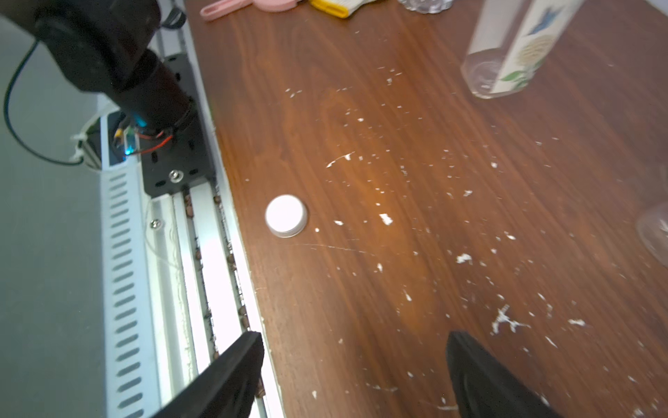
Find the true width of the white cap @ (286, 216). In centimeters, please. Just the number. 4.0
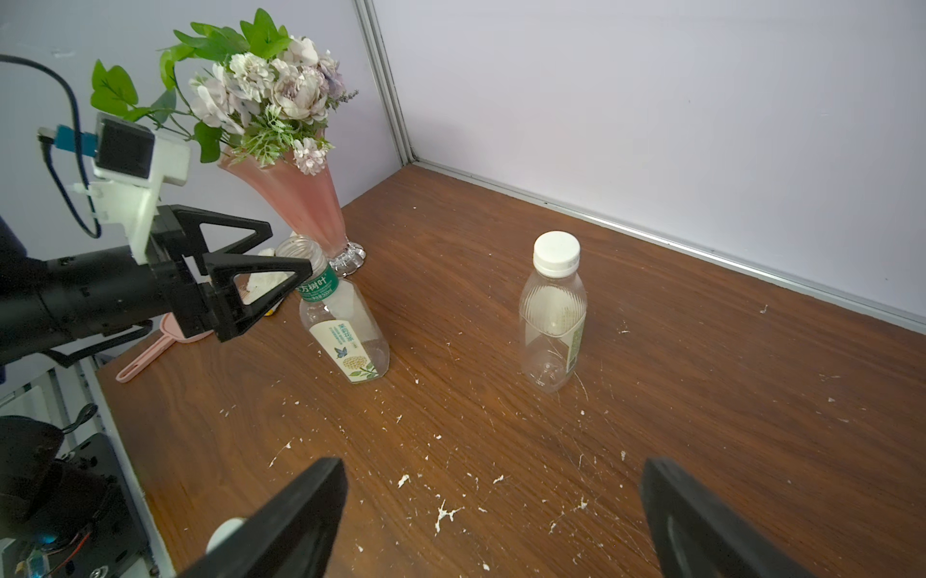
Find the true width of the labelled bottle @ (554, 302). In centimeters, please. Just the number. 6.8
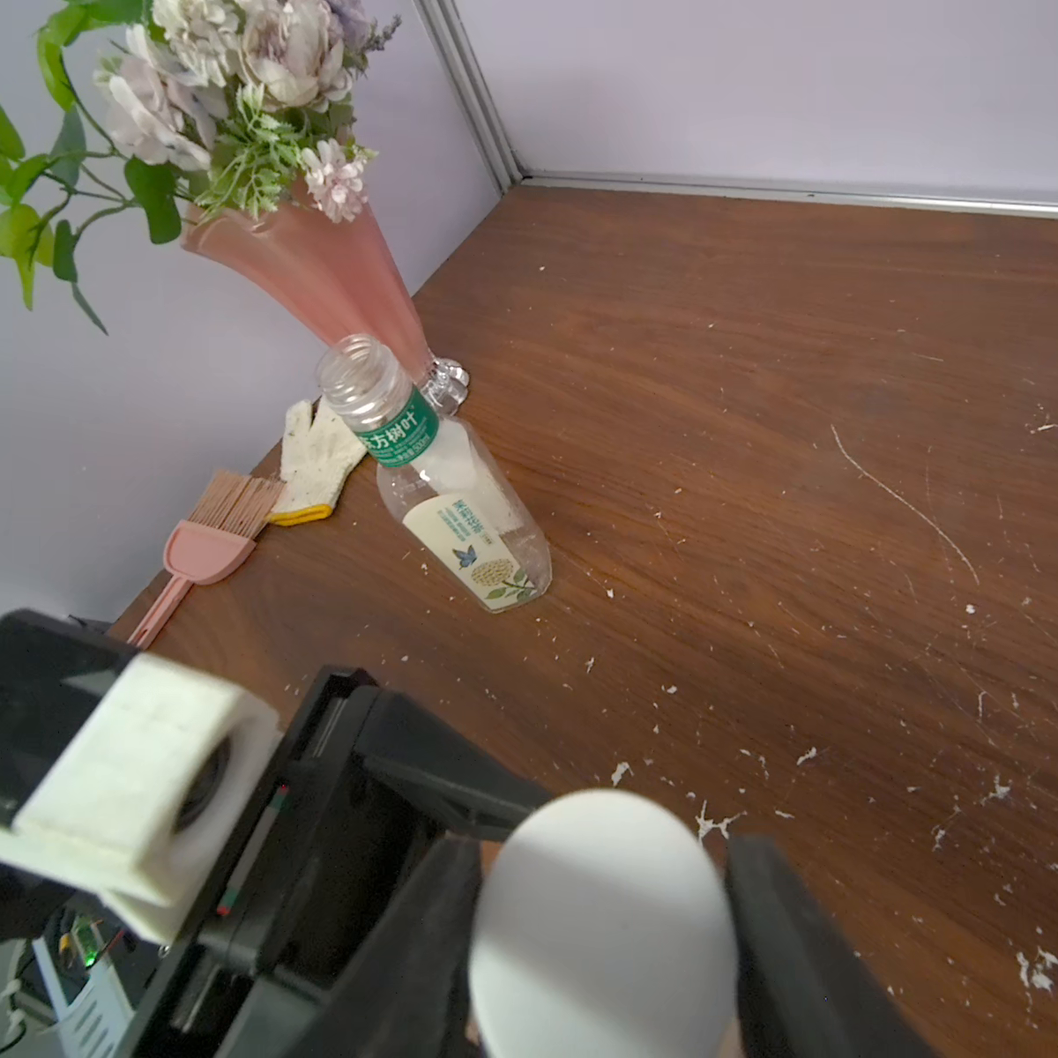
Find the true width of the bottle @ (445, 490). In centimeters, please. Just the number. 6.7
